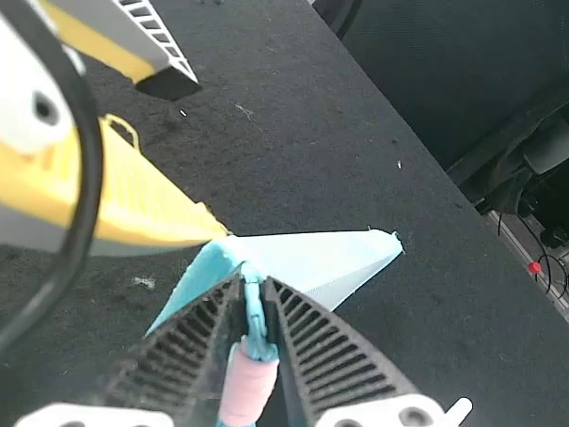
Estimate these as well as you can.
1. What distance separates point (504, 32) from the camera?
The depth is 52.0 cm.
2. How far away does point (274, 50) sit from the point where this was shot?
Its depth is about 48.9 cm.
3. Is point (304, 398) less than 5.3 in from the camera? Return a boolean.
true
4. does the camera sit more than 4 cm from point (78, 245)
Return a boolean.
true
